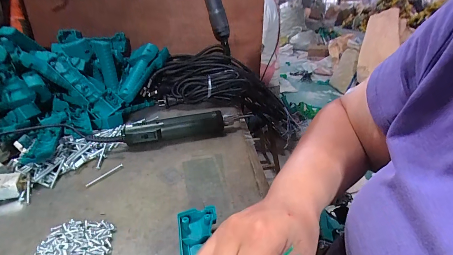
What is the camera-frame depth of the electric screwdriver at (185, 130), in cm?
48.5
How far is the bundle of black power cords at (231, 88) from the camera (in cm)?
66.3
